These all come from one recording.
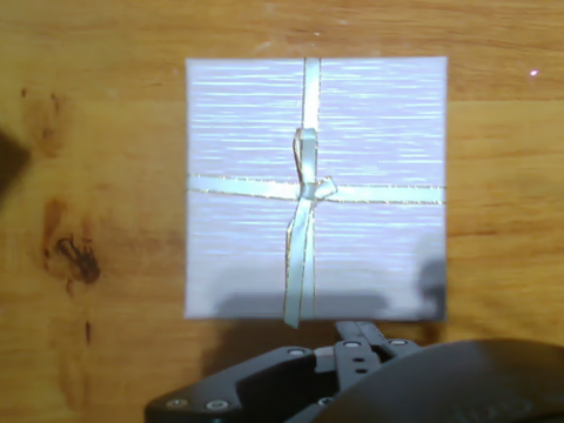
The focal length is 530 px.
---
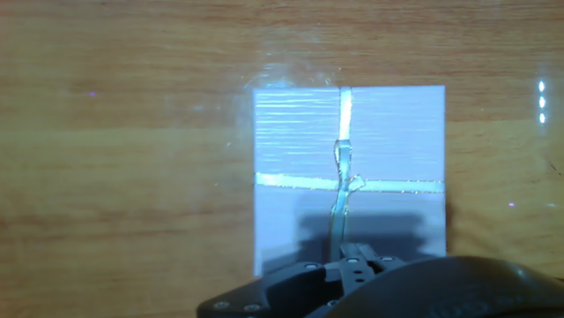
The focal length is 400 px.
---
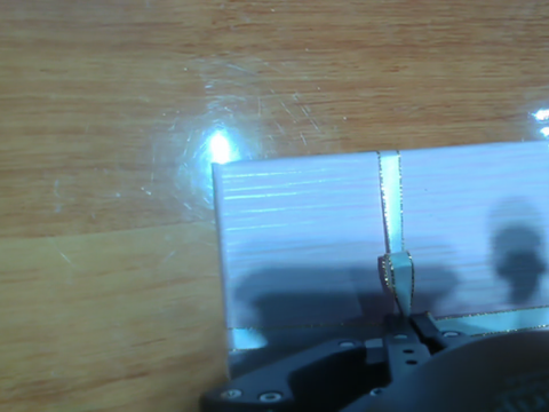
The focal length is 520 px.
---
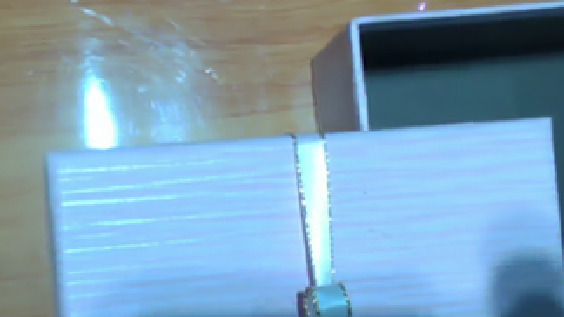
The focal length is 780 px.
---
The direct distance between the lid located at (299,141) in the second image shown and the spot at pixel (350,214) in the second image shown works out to 6.9 cm.
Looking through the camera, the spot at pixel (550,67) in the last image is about 38.9 cm away.
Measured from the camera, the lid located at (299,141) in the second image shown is 31.2 cm away.
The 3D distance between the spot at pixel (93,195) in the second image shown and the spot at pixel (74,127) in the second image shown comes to 6.8 cm.
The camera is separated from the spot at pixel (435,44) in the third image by 32.1 cm.
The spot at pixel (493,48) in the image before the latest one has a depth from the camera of 32.4 cm.
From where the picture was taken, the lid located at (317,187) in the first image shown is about 30.4 cm away.
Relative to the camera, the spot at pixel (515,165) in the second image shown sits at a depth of 38.8 cm.
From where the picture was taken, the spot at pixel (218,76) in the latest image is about 36.4 cm away.
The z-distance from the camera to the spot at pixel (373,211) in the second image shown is 31.1 cm.
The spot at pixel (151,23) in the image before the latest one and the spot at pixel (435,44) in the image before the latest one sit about 17.3 cm from each other.
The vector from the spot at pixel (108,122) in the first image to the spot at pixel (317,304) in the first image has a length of 17.4 cm.
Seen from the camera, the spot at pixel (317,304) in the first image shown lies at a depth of 30.5 cm.
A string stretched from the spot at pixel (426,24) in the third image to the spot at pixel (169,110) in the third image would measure 16.8 cm.
